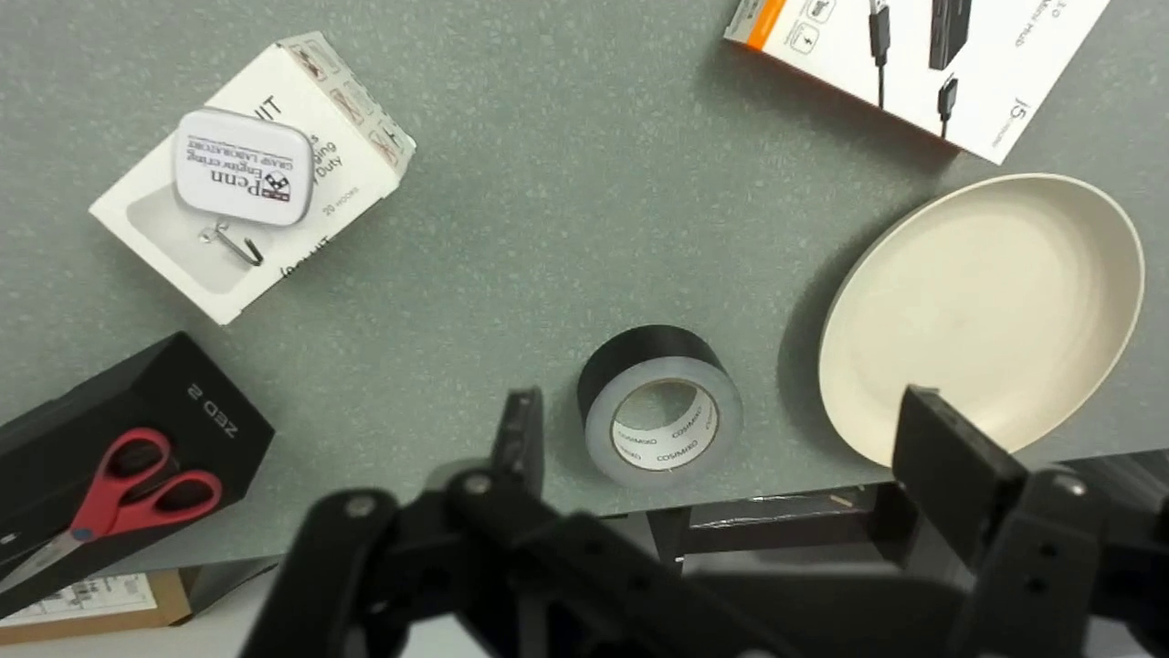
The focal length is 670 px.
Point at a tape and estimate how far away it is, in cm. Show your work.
Position in the image: (659, 400)
Endpoints: (620, 335), (691, 478)
Span in the image = √((691 - 620)² + (478 - 335)²) = 160 px
True span ≈ 12.4 cm
Distance from the camera = focal length × true span / span in the image = 670 × 12.4 / 160 = 51.9 cm
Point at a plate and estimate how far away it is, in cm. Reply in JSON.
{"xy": [984, 312], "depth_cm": 53.7}
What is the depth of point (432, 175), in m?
0.439
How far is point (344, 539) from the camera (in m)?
0.100
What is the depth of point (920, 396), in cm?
15.1
